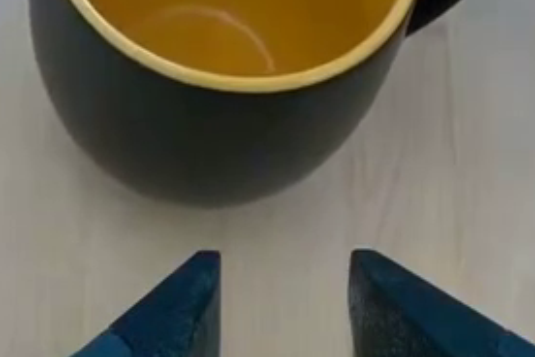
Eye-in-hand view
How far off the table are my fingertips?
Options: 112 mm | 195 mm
112 mm
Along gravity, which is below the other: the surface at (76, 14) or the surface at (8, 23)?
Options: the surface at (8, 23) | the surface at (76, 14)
the surface at (8, 23)
